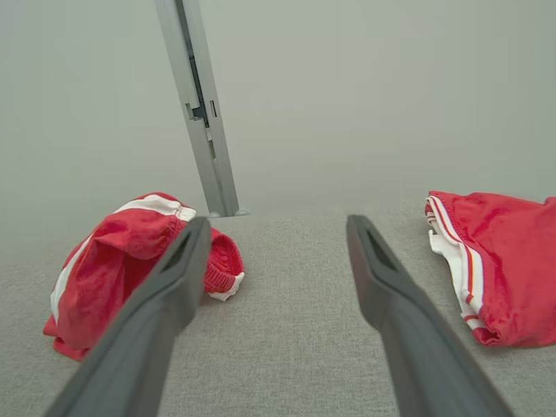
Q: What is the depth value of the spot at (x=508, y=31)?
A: 63.8 cm
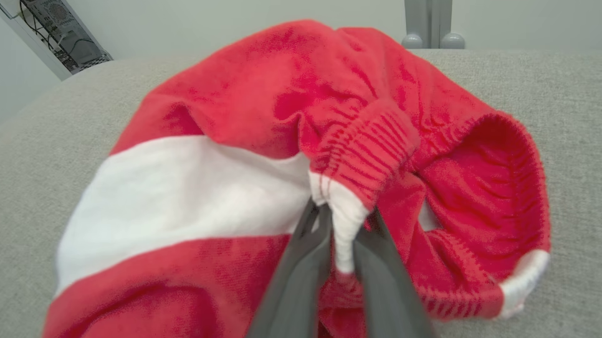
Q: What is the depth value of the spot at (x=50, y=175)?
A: 29.7 cm
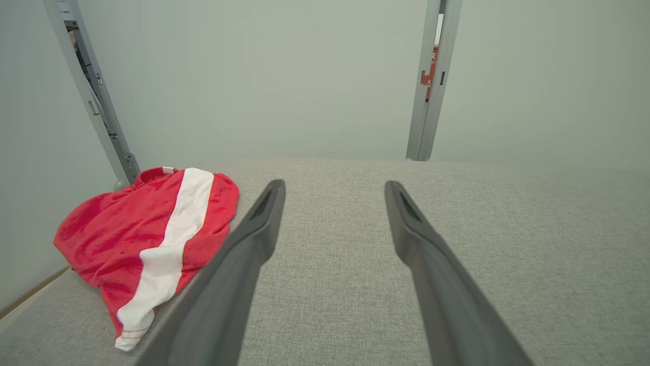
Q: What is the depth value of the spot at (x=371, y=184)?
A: 38.9 cm
